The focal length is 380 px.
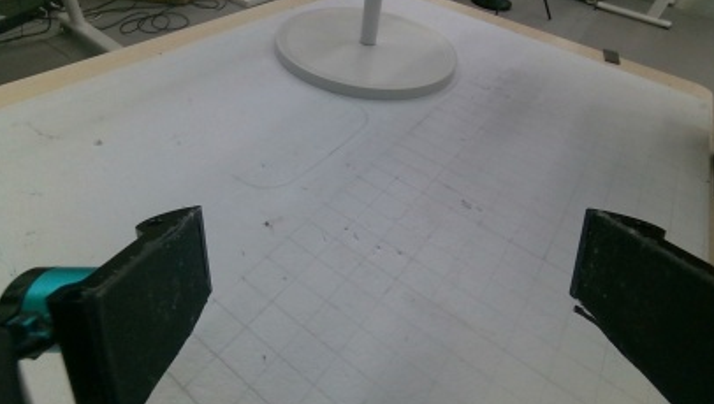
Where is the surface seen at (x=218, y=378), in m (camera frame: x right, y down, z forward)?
(-0.066, 0.085, 0.181)

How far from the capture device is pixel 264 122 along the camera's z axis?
0.327m

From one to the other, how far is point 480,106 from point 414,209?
177 mm

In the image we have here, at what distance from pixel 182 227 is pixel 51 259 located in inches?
7.75

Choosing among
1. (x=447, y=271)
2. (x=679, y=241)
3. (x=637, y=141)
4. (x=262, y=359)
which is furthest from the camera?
(x=637, y=141)

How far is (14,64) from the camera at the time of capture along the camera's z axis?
1402mm

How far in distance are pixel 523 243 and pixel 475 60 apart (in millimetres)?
284

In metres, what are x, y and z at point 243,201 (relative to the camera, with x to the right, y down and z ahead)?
(-0.078, -0.001, 0.261)

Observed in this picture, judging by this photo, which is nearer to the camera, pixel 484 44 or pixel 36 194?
pixel 36 194

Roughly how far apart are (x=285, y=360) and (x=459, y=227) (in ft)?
0.482

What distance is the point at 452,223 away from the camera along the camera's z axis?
10.65 inches

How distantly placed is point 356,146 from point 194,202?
0.134 metres

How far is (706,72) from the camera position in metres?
2.252

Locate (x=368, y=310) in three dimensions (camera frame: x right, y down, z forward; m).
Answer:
(0.006, 0.061, 0.216)

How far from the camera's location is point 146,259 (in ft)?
0.217

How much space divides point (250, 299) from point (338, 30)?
350 mm

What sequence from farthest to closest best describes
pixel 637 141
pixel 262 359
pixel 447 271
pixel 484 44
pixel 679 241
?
pixel 484 44 → pixel 637 141 → pixel 679 241 → pixel 447 271 → pixel 262 359

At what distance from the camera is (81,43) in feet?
5.098

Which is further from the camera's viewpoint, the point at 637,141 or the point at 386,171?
the point at 637,141

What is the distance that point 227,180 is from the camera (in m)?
0.273

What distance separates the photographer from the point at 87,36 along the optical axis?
4.849ft

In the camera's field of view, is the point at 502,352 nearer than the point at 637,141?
Yes

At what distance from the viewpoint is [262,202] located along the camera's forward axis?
26.2 cm
